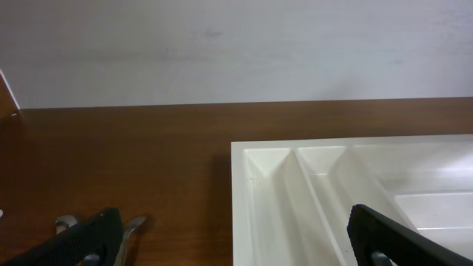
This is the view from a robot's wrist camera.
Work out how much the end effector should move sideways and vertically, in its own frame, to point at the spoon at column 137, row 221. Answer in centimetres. Left 12.4cm and down 15.6cm.
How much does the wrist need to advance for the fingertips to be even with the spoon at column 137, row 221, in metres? Approximately 0.147m.
